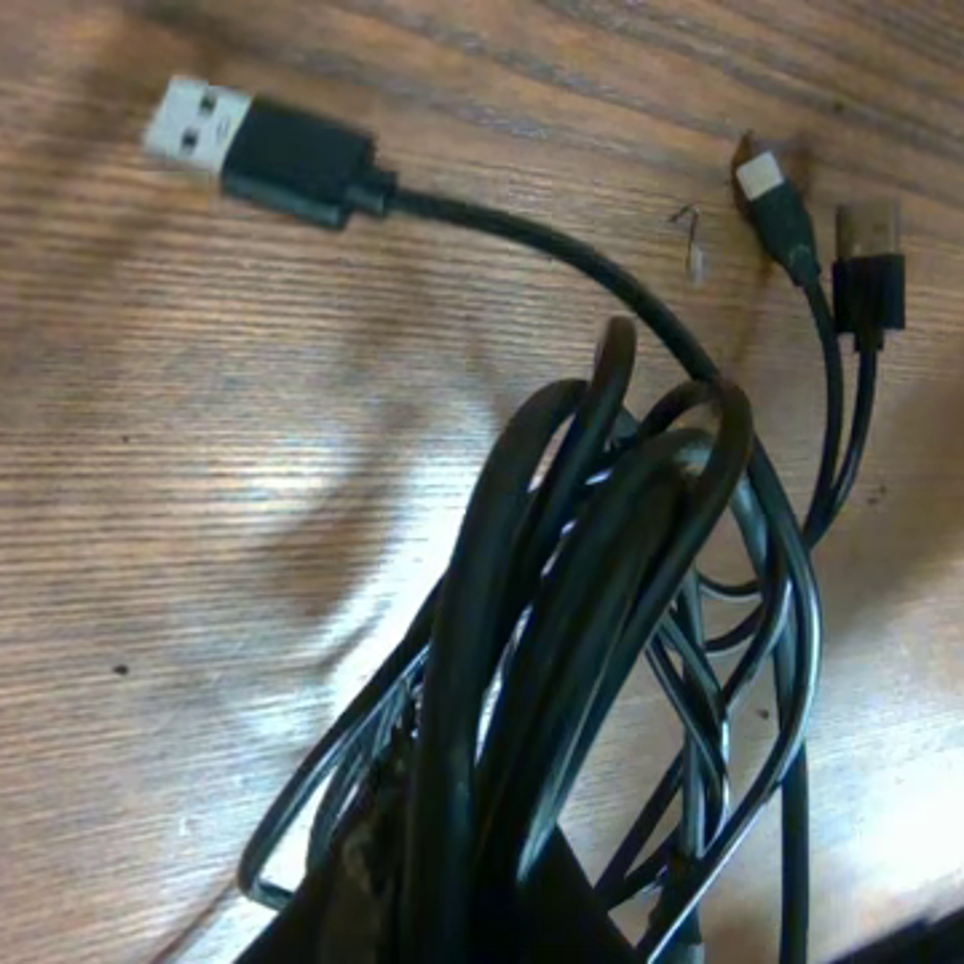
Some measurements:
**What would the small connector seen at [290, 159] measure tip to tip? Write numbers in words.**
four centimetres

